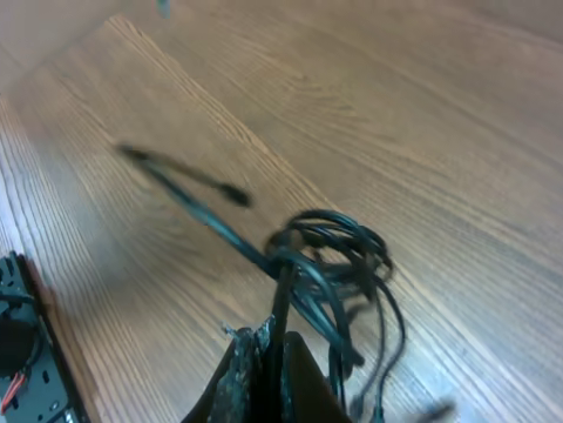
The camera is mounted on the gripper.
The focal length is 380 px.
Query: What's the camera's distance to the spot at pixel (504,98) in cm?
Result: Approx. 48.3 cm
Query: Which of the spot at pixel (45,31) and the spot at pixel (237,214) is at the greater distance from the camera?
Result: The spot at pixel (45,31)
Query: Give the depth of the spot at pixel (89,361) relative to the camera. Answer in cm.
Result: Approx. 44.8 cm
